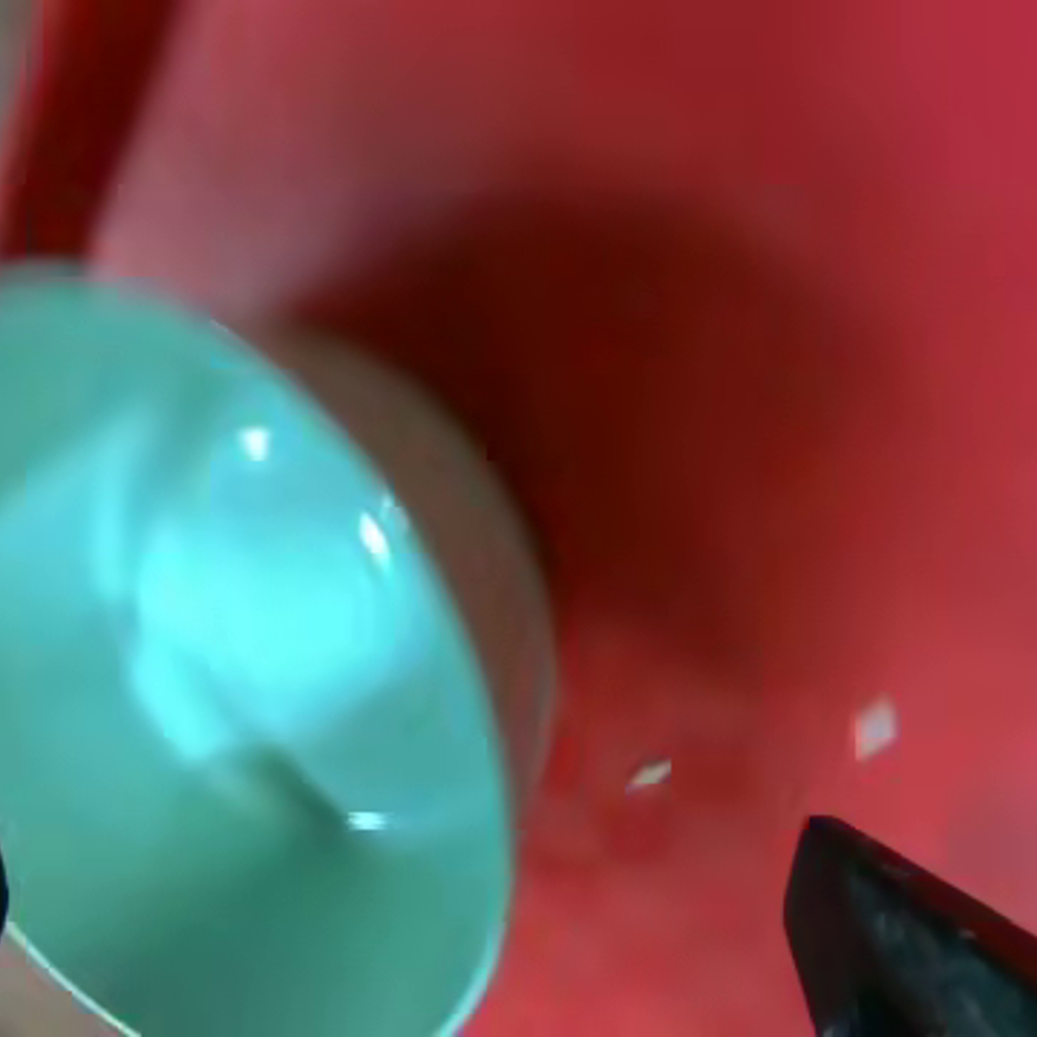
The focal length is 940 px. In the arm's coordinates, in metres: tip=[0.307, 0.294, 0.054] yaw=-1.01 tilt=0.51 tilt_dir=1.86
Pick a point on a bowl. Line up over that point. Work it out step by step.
Bowl: pixel (197, 692)
Spot straight below the gripper: (575, 637)
Offset right in the picture ≈ -0.071 m
Offset up in the picture ≈ -0.025 m
Picture right, in the arm's axes = (cos(yaw), sin(yaw)) = (cos(-1.01), sin(-1.01)) = (0.532, -0.847)
Picture up, in the arm's axes = (-sin(yaw), cos(yaw)) = (0.847, 0.532)
Move = offset right × picture right + offset up × picture up = -0.071 × (0.532, -0.847) + (-0.025) × (0.847, 0.532) = (-0.059, 0.047) m
Goal = tip + move = (0.307, 0.294) + (-0.059, 0.047) = (0.248, 0.341) m
Distance to move = √((-0.059)² + 0.047²) = 0.075 m
Lined up already (within 0.02 m)? 0.075 ≥ 0.02, so no
